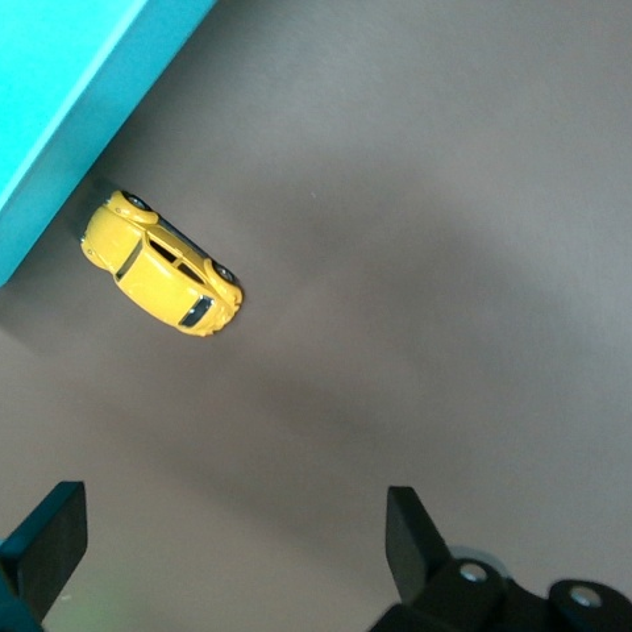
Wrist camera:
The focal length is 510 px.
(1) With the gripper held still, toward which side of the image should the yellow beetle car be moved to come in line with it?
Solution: right
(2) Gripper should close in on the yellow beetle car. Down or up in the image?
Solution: up
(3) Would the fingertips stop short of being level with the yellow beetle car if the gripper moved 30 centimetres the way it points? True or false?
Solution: false
